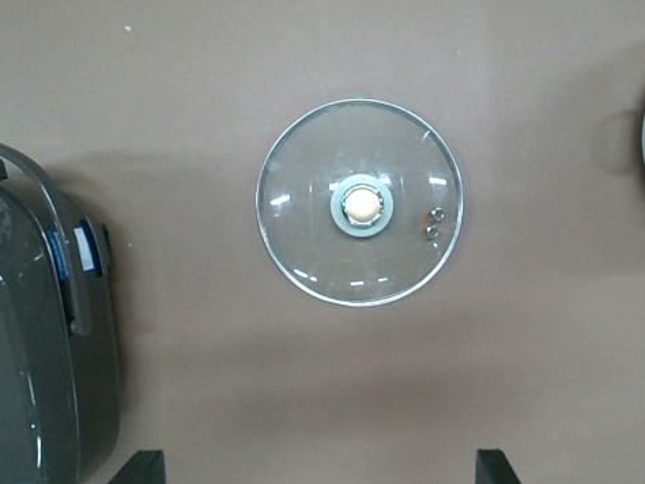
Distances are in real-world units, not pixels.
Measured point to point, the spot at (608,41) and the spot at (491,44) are 0.135 metres apart.
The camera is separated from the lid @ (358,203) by 0.572 metres.
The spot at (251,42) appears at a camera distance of 0.609 metres.
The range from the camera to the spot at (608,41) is 0.591 metres.
